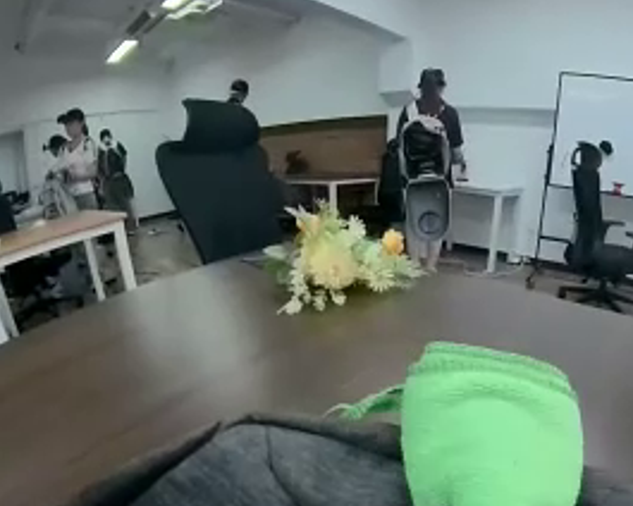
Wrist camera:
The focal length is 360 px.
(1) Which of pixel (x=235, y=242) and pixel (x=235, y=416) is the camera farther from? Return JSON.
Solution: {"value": "pixel (x=235, y=242)"}
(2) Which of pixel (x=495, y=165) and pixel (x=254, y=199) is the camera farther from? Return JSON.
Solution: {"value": "pixel (x=495, y=165)"}
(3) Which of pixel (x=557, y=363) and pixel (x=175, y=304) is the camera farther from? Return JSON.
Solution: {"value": "pixel (x=175, y=304)"}
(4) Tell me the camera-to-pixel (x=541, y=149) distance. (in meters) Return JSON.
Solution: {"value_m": 2.72}
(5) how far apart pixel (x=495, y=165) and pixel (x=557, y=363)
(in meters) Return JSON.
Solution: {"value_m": 3.24}
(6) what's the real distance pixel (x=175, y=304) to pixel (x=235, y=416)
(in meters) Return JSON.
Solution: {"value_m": 0.30}
